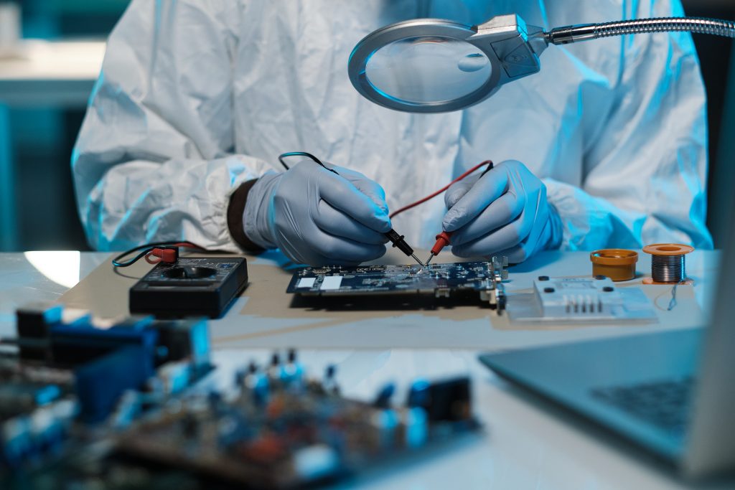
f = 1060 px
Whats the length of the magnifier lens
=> approx. 0.092 m
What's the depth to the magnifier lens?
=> approx. 0.776 m
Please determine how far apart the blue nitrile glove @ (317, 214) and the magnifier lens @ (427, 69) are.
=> approx. 0.145 m
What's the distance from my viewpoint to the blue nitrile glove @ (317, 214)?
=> approx. 0.834 m
